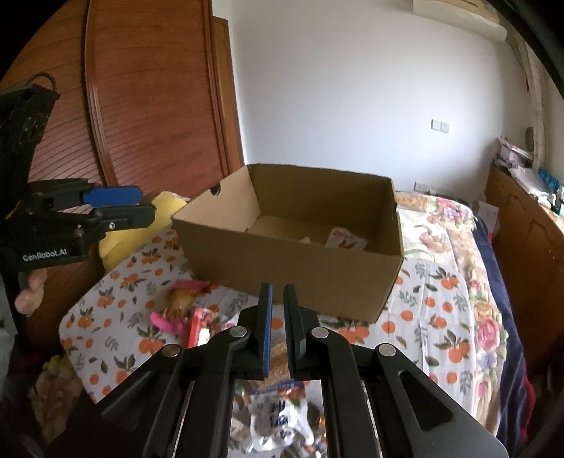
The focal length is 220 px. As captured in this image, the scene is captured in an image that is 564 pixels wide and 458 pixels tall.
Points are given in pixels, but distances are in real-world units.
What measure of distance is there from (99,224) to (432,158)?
6.961ft

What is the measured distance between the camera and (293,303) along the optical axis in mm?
100

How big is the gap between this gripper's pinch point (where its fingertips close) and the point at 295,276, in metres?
0.127

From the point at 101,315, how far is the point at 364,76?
2.112 m

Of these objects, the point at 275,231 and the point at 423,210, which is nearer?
the point at 275,231

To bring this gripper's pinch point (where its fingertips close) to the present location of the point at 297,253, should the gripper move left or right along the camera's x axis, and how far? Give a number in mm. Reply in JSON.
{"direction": "right", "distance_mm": 21}

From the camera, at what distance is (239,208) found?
17.37 inches

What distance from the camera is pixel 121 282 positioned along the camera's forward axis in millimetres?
352

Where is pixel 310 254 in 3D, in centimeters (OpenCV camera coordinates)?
(3.5, 2.2, 22.3)

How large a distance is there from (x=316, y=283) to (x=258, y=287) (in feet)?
0.299

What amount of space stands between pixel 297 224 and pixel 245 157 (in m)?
2.094

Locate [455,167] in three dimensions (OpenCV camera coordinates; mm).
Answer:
(1601, -592, 1376)

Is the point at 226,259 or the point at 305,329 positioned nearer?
the point at 305,329

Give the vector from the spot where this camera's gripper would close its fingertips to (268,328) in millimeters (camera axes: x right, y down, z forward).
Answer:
(-4, 2, -46)

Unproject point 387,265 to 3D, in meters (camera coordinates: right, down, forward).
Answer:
(0.111, 0.031, 0.194)

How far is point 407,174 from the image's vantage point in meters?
1.668

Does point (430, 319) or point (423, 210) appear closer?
point (430, 319)

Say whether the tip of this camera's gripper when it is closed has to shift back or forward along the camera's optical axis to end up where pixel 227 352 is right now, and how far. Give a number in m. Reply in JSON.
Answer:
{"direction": "back", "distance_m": 0.062}

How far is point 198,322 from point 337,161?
6.480 feet

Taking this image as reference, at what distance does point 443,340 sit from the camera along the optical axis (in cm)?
20.7

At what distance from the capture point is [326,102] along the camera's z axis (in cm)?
164.8

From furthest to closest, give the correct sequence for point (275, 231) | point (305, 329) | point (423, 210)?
point (423, 210), point (275, 231), point (305, 329)

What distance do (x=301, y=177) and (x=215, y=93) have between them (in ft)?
3.173

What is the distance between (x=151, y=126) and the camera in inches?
29.15

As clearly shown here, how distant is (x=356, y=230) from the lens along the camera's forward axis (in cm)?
42.8

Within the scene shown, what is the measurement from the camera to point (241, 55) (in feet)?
5.393

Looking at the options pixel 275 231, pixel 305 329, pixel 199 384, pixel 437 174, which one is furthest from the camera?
pixel 437 174
